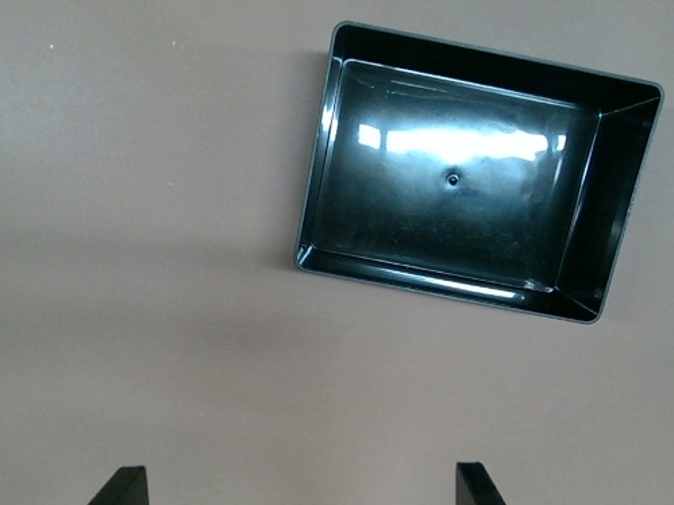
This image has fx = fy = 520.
Query: Is pixel (277,249) in excess of 0.9 metres from the lens? (yes/no)
Result: No.
Query: Point to the box, then give the depth in m.
Result: (477,180), 0.612 metres
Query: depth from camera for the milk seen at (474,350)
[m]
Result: I can't find the milk in this picture.
